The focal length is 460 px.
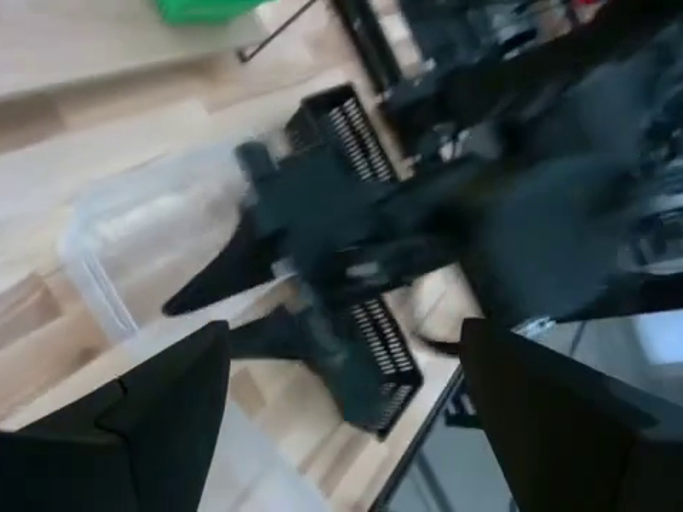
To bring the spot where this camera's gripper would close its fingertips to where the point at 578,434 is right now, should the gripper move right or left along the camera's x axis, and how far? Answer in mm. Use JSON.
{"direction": "right", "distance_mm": 34}

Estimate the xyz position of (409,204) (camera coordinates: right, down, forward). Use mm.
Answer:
(37, -29, 264)

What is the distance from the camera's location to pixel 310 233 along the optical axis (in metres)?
0.269

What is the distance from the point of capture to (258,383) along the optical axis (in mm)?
462

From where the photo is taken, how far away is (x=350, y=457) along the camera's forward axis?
1.745 ft

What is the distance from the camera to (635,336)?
4.688 m

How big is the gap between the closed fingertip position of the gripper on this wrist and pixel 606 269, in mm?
151

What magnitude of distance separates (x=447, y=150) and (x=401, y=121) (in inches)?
4.26

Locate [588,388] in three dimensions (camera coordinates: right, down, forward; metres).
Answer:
(0.037, 0.020, 0.072)

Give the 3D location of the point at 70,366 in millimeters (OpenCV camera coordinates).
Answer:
(-211, 86, 339)

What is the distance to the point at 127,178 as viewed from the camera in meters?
0.407

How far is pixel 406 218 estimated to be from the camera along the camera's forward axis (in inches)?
10.34

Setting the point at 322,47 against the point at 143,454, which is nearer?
the point at 143,454

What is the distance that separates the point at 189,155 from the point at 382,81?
1.278 feet

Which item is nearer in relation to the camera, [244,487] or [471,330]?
[471,330]

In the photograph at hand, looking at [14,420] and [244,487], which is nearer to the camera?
[14,420]

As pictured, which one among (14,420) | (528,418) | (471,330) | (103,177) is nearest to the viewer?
(528,418)

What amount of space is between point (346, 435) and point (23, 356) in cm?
35.1

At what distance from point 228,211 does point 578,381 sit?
0.441m

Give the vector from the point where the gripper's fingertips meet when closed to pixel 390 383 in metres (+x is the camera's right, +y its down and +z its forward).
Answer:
(0.060, 0.141, 0.479)

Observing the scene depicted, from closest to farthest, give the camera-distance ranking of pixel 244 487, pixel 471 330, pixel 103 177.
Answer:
pixel 471 330 < pixel 103 177 < pixel 244 487

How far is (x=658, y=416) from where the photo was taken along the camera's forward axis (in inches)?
2.55

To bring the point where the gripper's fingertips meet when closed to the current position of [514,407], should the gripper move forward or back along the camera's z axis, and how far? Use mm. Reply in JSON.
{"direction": "back", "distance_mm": 24}

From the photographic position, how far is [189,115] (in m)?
0.472

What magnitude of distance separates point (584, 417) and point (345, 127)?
1.723ft

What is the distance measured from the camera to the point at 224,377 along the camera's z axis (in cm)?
9.8

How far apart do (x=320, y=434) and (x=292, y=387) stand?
6.5 centimetres
